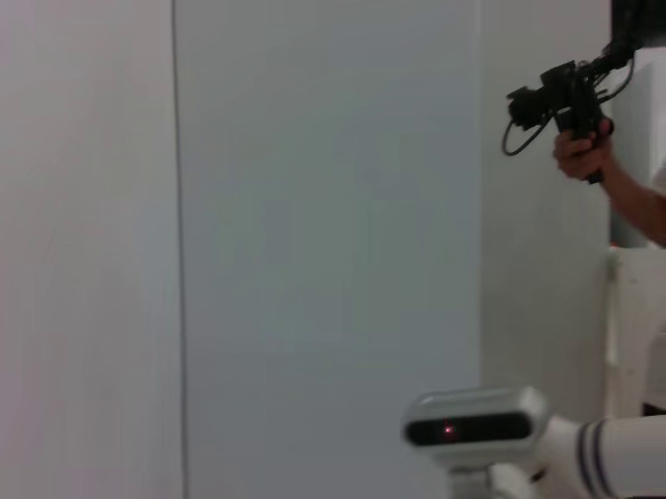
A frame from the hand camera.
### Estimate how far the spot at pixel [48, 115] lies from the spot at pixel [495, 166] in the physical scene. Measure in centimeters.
144.9cm

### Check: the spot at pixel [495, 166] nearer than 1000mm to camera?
no

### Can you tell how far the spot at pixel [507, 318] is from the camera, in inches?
71.3in

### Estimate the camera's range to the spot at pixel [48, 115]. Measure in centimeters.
59.9cm

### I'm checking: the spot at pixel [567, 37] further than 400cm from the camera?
no

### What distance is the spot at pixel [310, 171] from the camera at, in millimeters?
812mm

